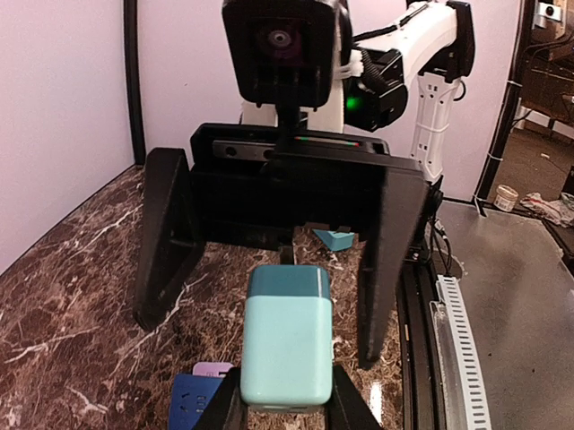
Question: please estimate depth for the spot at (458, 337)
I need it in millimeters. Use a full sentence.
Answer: The camera is separated from the spot at (458, 337) by 389 millimeters.

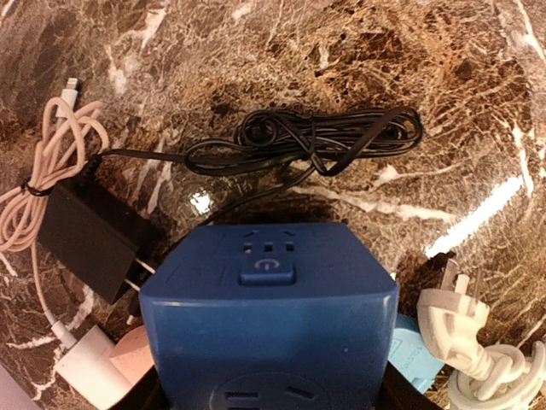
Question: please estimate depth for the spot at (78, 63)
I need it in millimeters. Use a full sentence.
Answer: The camera is separated from the spot at (78, 63) by 113 millimeters.

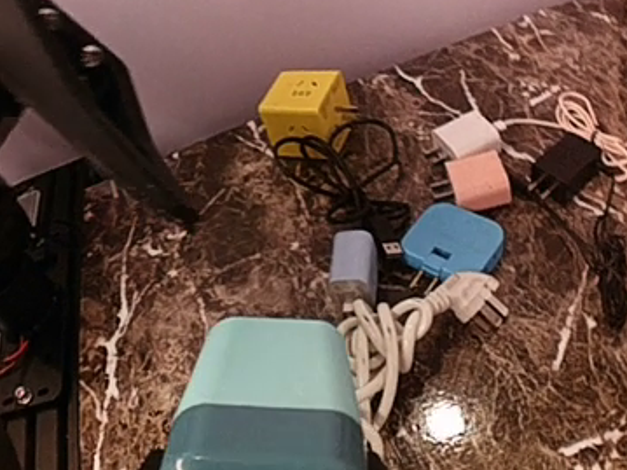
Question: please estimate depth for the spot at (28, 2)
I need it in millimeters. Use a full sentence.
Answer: The camera is separated from the spot at (28, 2) by 124 millimeters.

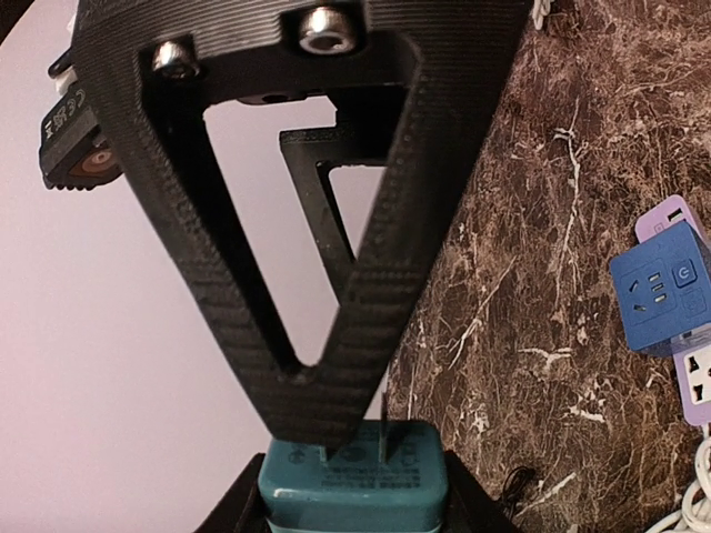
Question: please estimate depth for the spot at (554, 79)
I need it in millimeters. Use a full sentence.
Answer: The camera is separated from the spot at (554, 79) by 373 millimeters.

